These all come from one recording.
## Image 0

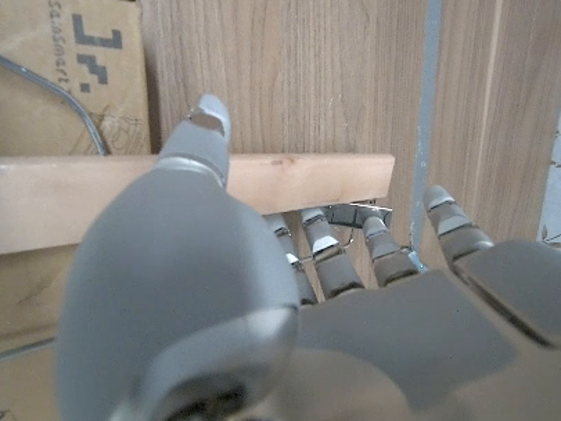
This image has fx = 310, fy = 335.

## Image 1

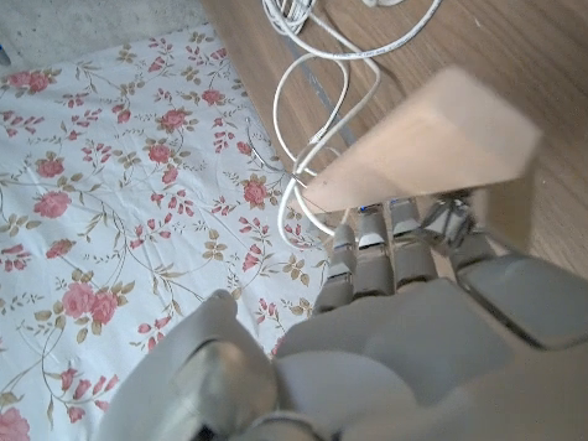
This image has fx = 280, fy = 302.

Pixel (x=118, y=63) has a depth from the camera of 78.3 cm.
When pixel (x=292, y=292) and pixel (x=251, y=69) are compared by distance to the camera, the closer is pixel (x=292, y=292).
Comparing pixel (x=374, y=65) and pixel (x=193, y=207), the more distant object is pixel (x=193, y=207).
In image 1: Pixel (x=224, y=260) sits 58.2 cm from the camera.
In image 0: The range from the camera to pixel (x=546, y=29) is 36.3 cm.
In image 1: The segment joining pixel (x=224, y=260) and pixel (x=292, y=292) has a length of 15.6 cm.
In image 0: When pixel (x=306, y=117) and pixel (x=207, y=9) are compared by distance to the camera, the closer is pixel (x=207, y=9).
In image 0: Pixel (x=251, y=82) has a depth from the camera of 21.3 cm.
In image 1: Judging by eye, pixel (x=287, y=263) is 59.8 cm from the camera.
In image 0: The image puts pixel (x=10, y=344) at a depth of 12.0 cm.
